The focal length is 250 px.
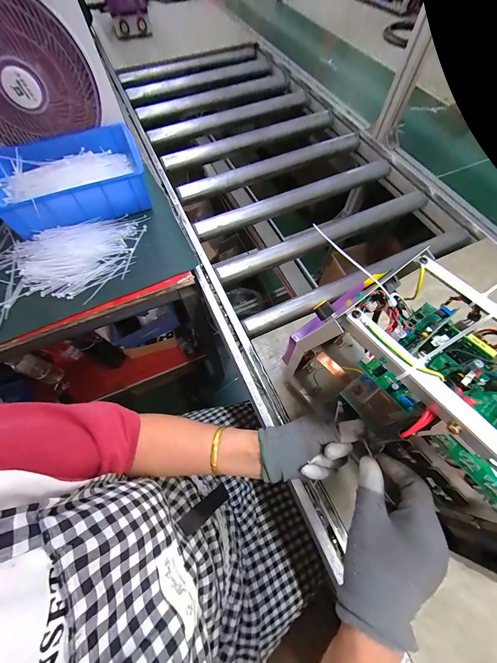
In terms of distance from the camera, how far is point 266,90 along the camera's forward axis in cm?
94.3

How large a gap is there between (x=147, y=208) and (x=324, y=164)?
1.908ft

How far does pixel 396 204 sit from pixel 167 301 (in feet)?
2.063

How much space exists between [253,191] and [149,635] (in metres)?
0.884

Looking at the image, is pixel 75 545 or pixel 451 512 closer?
pixel 75 545

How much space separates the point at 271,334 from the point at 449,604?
427 mm

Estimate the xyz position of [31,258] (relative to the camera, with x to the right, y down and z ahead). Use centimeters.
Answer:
(-42.7, -14.3, 48.5)

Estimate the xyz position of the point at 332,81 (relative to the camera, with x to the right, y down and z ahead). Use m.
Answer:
(0.327, -0.976, 0.965)

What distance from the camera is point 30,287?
47.1cm

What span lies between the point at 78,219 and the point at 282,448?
58.5 cm

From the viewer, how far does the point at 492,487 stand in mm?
200

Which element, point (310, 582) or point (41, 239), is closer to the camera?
point (310, 582)

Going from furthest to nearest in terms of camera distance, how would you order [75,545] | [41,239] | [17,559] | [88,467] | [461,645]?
[41,239], [461,645], [88,467], [75,545], [17,559]

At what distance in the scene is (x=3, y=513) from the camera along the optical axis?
0.161 meters

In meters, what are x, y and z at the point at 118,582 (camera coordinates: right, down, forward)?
(-0.106, 0.204, 0.201)

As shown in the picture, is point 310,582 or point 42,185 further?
point 42,185

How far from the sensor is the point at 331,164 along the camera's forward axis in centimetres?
80.0

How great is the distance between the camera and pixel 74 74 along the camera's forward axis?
0.468 meters

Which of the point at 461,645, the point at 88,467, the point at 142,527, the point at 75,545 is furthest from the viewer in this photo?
the point at 461,645

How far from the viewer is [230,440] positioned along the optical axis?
1.079 feet

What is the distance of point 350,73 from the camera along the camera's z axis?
0.964 metres

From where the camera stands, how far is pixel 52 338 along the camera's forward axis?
0.473 metres

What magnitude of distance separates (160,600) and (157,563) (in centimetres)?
2.6
